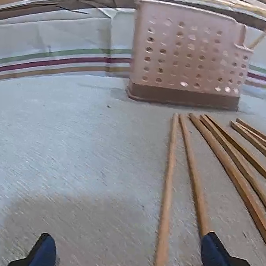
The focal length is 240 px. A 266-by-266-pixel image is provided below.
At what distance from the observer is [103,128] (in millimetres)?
252

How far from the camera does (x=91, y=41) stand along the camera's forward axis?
49.5cm

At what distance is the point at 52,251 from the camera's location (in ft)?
0.330

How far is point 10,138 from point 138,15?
22.1 cm

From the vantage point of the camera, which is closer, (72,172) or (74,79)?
(72,172)

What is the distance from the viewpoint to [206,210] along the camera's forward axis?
6.26 inches

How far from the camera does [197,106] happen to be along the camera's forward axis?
350 millimetres

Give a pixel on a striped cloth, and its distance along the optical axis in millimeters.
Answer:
(50, 37), 482 millimeters

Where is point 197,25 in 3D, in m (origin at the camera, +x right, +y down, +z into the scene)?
(0.086, -0.149, 0.296)

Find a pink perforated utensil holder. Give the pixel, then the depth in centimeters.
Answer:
(187, 53), 31.6 centimeters

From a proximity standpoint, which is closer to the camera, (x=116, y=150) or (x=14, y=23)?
(x=116, y=150)

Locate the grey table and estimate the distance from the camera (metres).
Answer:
(11, 166), 0.180 metres

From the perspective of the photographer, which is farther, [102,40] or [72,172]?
[102,40]

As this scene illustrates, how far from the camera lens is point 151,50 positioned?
31.6 cm

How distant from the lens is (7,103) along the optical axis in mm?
300

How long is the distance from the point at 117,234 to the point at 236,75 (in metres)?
0.310

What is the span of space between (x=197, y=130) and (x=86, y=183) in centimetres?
15.8

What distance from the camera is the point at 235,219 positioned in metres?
0.153

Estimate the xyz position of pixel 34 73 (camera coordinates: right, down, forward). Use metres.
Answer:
(-0.224, -0.145, 0.513)

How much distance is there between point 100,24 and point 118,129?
328 mm
